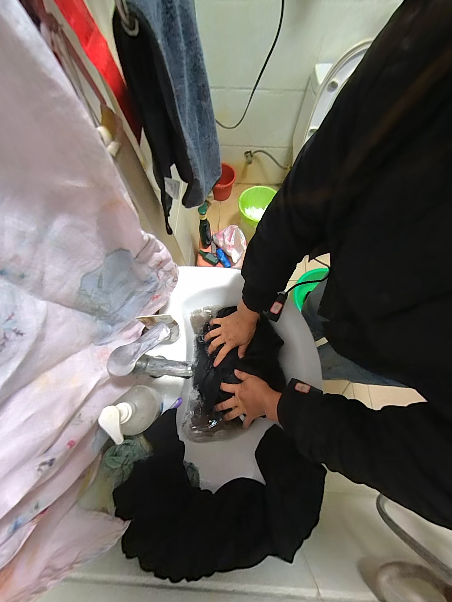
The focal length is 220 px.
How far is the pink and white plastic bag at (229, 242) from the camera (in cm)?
110.7
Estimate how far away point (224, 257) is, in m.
1.14
